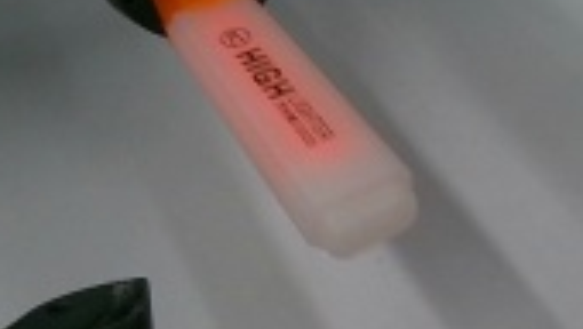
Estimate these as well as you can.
[request] how about the surface at [97, 138], is it farther than 20 inches from the camera
Format: JSON
[reply] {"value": false}
[request] how about the surface at [77, 262], is it farther than 23 inches from the camera
Format: JSON
[reply] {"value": false}
[request] how about the surface at [413, 63], is it farther than 8 inches from the camera
Format: JSON
[reply] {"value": true}
[request] how about the surface at [433, 200], is it farther than 20 inches from the camera
Format: JSON
[reply] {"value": false}
[request] how about the surface at [128, 42], is it farther than 30 inches from the camera
Format: JSON
[reply] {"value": false}
[request] how about the surface at [378, 145], is it farther than 4 inches from the camera
Format: JSON
[reply] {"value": true}
